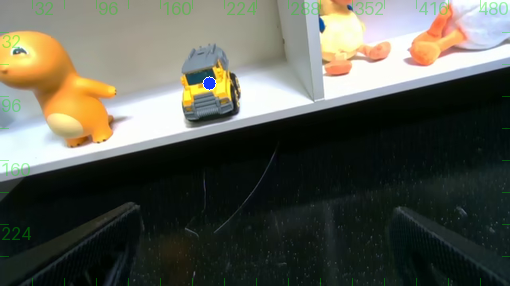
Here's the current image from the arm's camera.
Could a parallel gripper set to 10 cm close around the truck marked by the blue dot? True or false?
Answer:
True
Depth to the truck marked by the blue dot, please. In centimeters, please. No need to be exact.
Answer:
29
